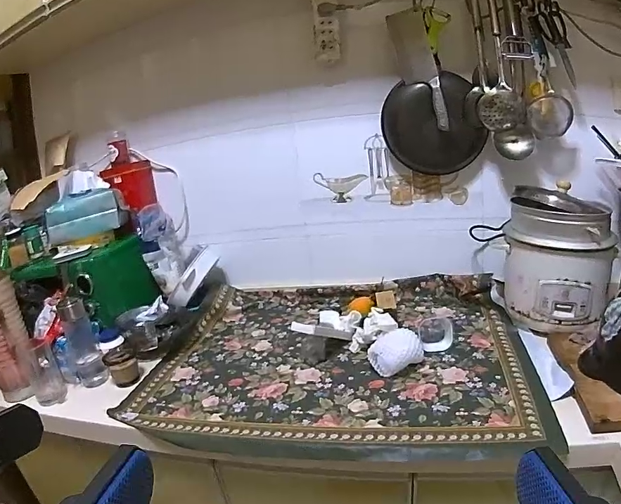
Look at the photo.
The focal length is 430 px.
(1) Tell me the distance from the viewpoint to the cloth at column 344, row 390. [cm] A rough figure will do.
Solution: It's roughly 70 centimeters from the lens.
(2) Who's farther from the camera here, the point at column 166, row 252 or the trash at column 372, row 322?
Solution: The point at column 166, row 252.
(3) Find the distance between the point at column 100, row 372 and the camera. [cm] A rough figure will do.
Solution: Estimated at 82 centimeters.
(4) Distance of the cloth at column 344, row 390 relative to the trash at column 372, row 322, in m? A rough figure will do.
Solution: Close to 0.15 meters.
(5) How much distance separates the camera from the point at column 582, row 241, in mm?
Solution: The depth is 691 millimeters.
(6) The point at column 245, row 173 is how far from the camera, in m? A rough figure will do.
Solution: Roughly 1.08 meters from the viewpoint.
